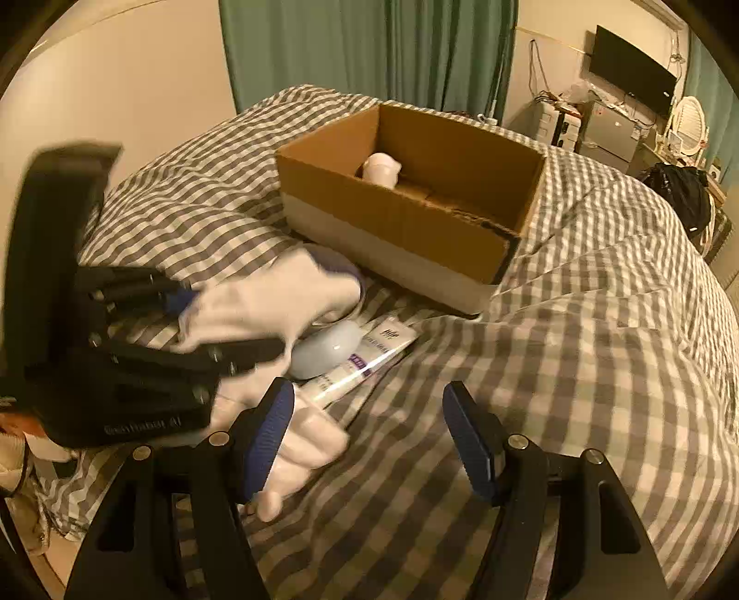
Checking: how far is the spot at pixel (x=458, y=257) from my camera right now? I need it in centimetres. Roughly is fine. Looks like 19 centimetres.
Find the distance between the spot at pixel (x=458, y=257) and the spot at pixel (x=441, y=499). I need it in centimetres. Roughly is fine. Around 15 centimetres, point to point.
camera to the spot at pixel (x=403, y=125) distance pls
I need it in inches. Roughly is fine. The depth is 12 inches.
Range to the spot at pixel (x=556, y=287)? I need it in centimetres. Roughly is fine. It's roughly 21 centimetres from the lens.
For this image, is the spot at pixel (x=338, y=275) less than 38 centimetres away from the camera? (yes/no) yes
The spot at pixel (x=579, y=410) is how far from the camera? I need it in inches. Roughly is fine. About 3 inches from the camera.
